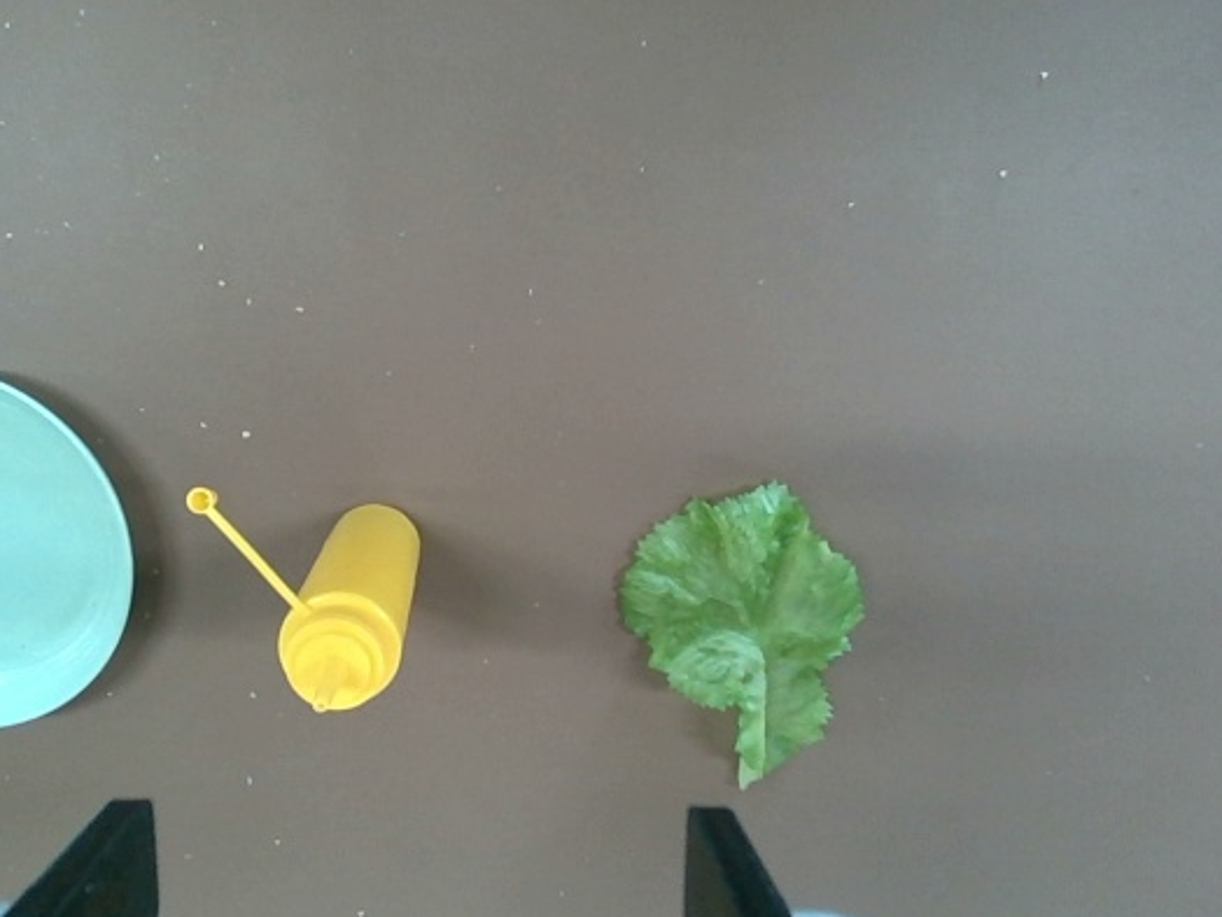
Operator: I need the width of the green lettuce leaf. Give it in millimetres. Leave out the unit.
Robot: 110
